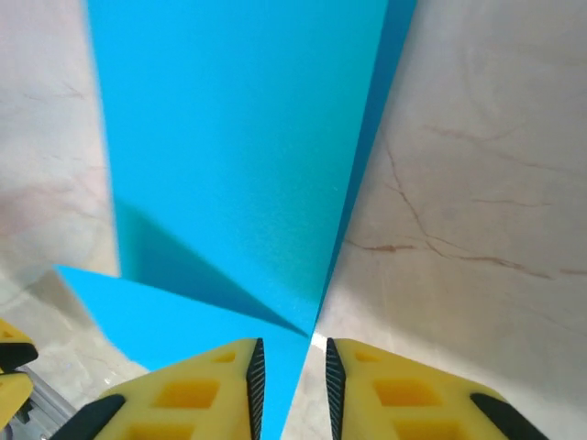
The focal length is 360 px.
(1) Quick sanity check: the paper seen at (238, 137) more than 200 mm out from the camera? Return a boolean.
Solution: False
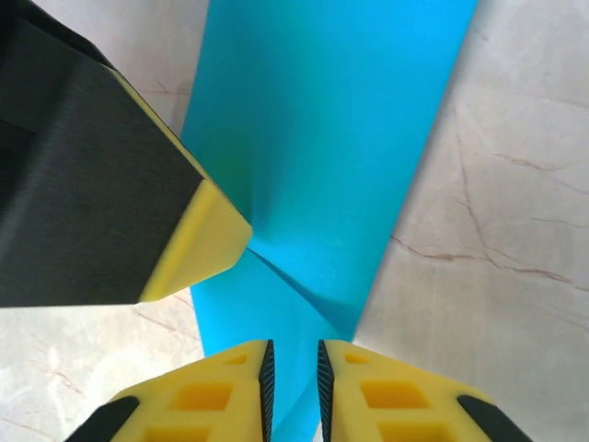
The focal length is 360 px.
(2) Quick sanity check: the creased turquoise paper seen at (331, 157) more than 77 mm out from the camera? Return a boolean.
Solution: True
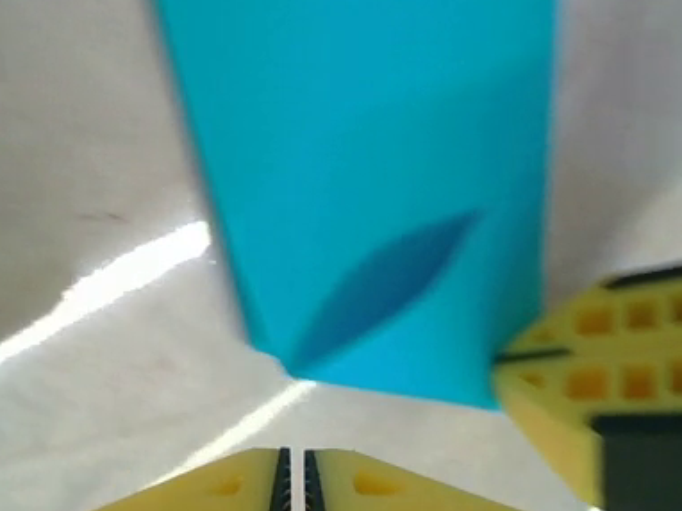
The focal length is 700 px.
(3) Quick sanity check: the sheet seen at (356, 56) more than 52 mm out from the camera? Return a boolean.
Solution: True
